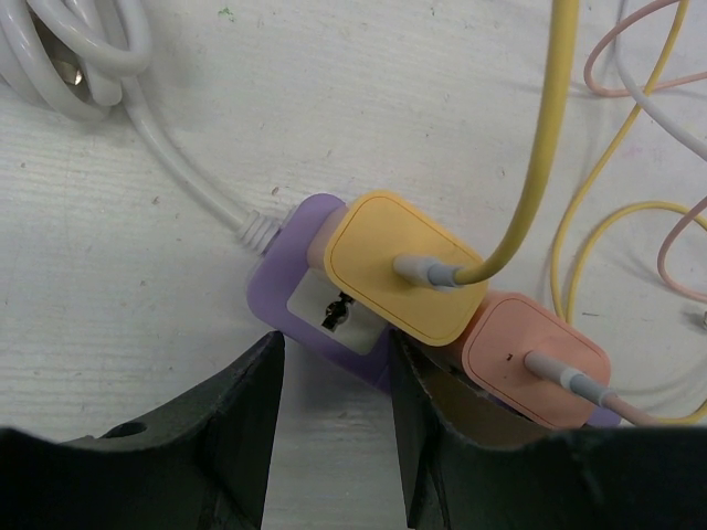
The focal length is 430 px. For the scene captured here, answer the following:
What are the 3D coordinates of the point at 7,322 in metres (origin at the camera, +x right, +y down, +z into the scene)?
(-0.123, 0.019, 0.148)

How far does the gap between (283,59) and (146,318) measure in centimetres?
11.3

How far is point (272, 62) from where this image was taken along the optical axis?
16.8 cm

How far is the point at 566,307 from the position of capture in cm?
20.3

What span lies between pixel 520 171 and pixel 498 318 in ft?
0.349

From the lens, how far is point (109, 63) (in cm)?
12.8

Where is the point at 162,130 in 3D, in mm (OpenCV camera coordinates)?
(-74, -51, 159)

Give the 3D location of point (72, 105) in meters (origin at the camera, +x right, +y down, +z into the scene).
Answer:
(-0.091, -0.051, 0.134)

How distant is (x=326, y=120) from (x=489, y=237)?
0.087 metres

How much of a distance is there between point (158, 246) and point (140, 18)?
7.6 cm

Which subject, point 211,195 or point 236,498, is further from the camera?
point 211,195

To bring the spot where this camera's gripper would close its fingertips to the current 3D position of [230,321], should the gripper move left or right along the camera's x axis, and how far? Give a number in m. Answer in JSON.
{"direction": "left", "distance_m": 0.042}

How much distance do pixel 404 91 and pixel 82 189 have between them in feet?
0.428

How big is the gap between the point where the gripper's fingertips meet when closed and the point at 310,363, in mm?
32

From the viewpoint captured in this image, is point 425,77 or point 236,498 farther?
point 425,77

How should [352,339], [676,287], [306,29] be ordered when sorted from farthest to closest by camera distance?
[676,287]
[306,29]
[352,339]

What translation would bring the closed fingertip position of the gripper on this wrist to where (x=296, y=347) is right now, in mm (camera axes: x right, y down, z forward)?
(-17, 7, 24)

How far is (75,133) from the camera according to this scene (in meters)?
0.152

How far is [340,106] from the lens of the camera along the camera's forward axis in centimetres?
17.5

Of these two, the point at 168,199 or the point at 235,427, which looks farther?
the point at 168,199

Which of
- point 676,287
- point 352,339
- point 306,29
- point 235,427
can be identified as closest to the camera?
point 235,427

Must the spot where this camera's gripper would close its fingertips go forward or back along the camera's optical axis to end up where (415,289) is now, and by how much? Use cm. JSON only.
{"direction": "back", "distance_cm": 4.2}

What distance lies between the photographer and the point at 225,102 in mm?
164

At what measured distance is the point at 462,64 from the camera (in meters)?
0.187

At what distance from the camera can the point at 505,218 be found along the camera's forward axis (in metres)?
0.194

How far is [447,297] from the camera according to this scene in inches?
4.24

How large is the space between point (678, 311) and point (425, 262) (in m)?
0.194
